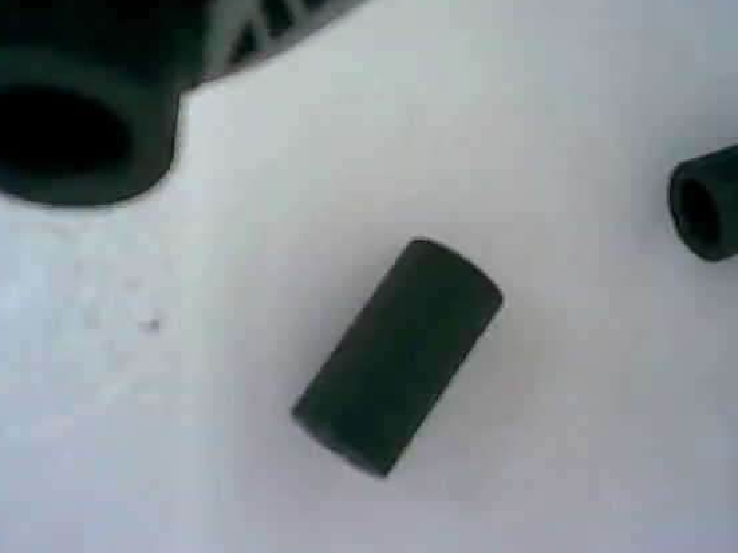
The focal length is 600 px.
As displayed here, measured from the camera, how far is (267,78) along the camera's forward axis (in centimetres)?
22.4

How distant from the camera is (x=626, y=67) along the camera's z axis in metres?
0.21

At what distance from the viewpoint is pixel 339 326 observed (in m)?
0.23

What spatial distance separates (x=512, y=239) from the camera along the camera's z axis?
0.22 m

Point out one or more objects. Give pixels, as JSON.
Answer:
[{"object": "loose sleeves", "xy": [399, 352]}]
